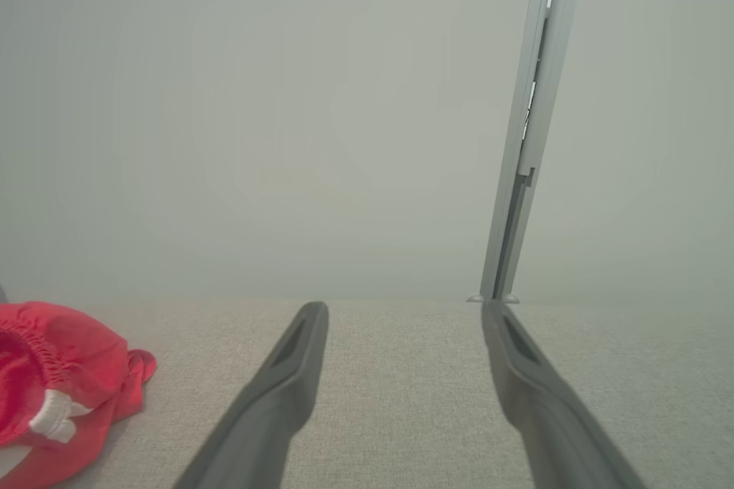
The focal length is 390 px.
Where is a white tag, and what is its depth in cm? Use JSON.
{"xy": [54, 416], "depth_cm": 18.7}
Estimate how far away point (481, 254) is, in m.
0.751
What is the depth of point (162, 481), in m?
0.222
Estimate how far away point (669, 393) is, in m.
0.333
